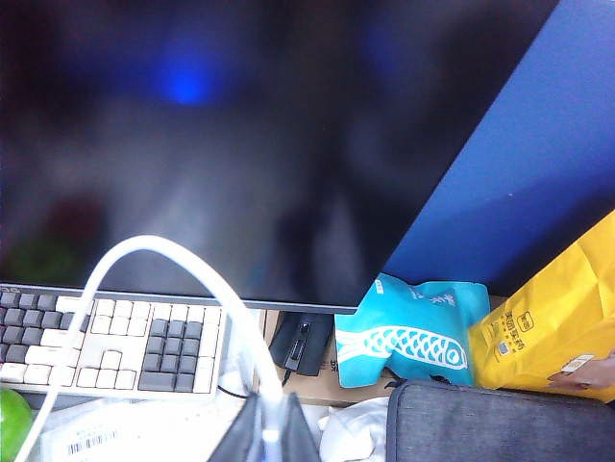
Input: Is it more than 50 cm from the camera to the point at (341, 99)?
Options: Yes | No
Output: No
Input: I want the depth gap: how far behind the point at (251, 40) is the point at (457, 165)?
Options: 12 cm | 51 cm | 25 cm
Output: 25 cm
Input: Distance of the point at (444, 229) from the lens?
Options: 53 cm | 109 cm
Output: 53 cm
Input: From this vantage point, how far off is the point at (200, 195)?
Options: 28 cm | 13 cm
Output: 28 cm
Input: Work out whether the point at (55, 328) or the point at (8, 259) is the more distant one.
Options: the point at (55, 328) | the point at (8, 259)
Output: the point at (55, 328)
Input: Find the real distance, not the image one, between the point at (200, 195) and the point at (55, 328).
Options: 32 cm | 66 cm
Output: 32 cm
